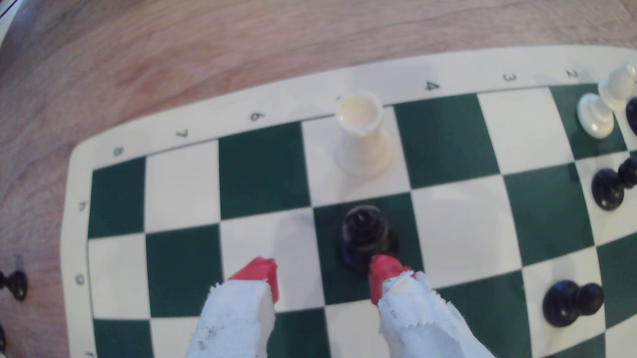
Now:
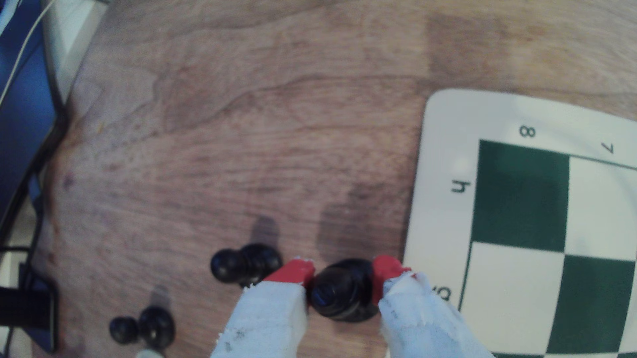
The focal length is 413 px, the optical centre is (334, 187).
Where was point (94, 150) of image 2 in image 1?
out of view
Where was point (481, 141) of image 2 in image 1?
[93, 171]
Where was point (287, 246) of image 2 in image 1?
[26, 268]
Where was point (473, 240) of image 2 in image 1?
[90, 239]
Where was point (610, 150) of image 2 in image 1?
[184, 135]
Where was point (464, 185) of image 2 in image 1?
[84, 204]
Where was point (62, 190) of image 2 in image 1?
out of view
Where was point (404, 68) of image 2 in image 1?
[64, 139]
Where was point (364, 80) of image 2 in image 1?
[49, 155]
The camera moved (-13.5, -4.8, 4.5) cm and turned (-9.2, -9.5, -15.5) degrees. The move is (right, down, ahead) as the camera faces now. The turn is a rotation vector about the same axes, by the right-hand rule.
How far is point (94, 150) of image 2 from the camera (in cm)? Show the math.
Match in image 1: out of view, so can't triangulate
Estimated depth ≈ 18.2 cm
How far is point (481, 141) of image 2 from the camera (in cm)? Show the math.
Match in image 1: (93, 171)
Lens distortion: too large to triangulate
Estimated depth ≈ 13.9 cm
